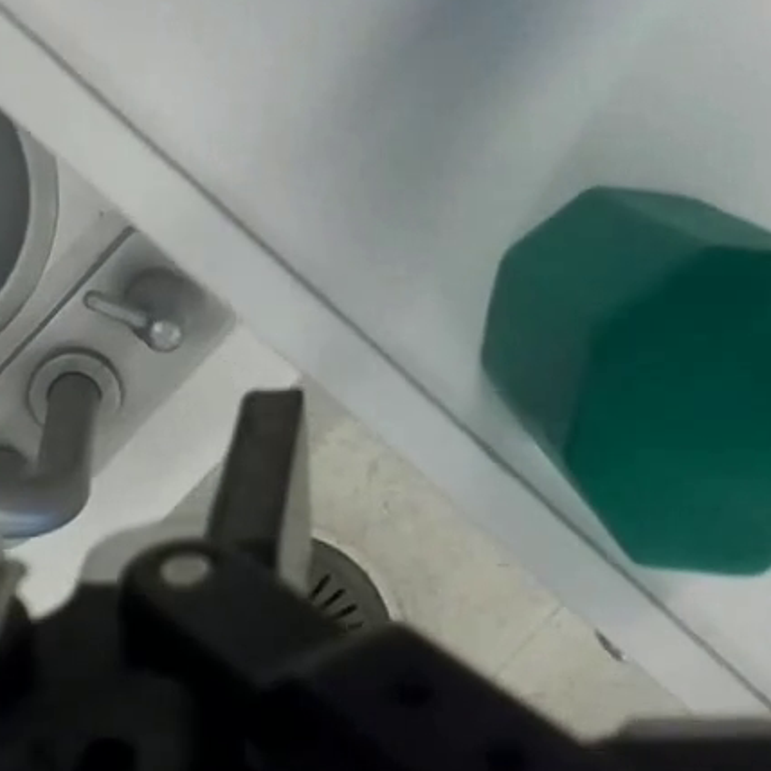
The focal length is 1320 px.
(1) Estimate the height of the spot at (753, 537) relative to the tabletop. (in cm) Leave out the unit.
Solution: 4.1
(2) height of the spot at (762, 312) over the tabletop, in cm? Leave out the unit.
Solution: 4.1
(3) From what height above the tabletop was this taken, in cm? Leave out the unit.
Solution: 16.9
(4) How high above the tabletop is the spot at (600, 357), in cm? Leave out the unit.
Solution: 4.1
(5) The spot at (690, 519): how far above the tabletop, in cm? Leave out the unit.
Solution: 4.1
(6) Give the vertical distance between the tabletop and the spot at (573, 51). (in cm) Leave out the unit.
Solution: 0.0
